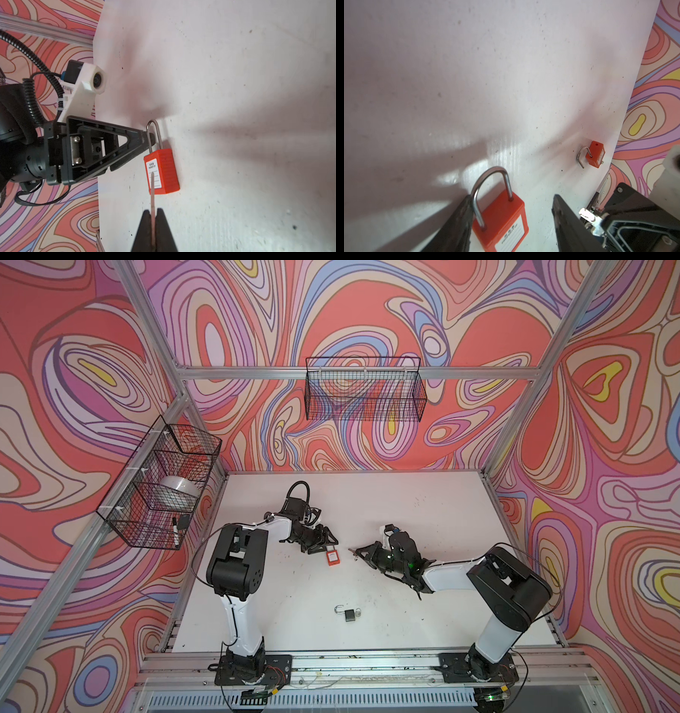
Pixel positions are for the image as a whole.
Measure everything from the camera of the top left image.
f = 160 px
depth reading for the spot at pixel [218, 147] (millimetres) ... 137
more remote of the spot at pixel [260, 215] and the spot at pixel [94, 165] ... spot at pixel [94, 165]
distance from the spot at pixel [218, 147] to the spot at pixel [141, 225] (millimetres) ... 85
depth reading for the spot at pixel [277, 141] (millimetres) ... 104
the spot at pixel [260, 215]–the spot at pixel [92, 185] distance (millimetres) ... 641
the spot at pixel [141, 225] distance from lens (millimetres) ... 78
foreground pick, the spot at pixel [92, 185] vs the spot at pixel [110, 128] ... spot at pixel [110, 128]
